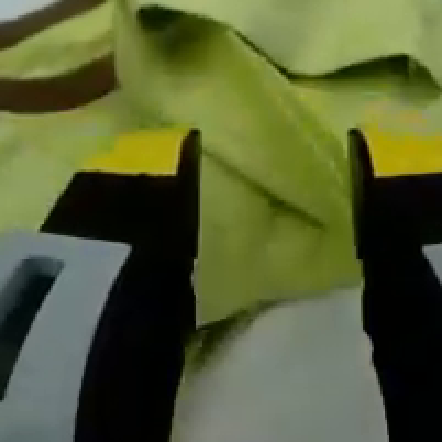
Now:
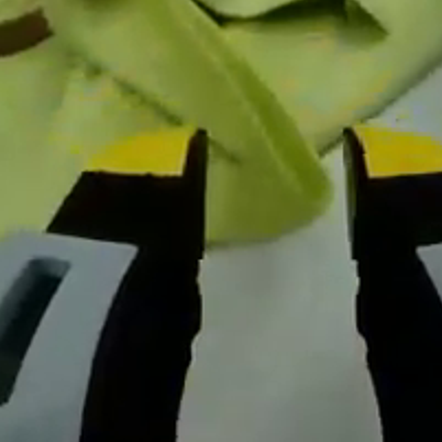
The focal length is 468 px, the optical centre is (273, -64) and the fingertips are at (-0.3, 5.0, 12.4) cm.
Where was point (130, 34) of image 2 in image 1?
[212, 100]
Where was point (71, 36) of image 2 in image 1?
[145, 97]
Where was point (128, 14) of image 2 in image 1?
[210, 79]
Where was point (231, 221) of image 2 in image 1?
[304, 277]
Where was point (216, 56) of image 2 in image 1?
[292, 119]
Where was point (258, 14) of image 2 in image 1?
[326, 72]
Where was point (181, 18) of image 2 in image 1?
[266, 89]
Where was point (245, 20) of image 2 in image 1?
[313, 79]
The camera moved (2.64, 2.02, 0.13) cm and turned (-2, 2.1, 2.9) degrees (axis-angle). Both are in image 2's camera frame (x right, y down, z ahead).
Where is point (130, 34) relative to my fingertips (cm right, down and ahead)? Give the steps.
In image 1: (212, 100)
Lens distortion: small
Without the rotation = (212, 100) rotated by (2, -2.1, -2.9) degrees = (203, 86)
Parallax in x = 203 - 130 = 73 px
Pixels from centre = 203 - 273 = -70 px
Depth = (focal length * move right - pixels from centre * move ahead) / parallax = (468 * 2.64 - (-70) * 0.13) / 73 = (1235.52 - (-9.1)) / 73 = 1244.62 / 73 = 17.0 cm
Right of the camera: about -5.5 cm
Down from the camera: about 3.7 cm
Offset = (right, down, depth) - fingertips = (-5.5, 3.7, 17.0) - (-0.3, 5.0, 12.4) = (-5.2, -1.3, 4.6) cm
Would closing now pinch that exact spot? no
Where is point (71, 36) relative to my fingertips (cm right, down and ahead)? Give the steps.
In image 1: (145, 97)
Lens distortion: too large to triangulate
Depth: about 16.7 cm
Right of the camera: about -7.9 cm
Down from the camera: about 3.9 cm
Offset = (right, down, depth) - fingertips = (-7.9, 3.9, 16.7) - (-0.3, 5.0, 12.4) = (-7.6, -1.1, 4.3) cm
Would closing now pinch that exact spot? no
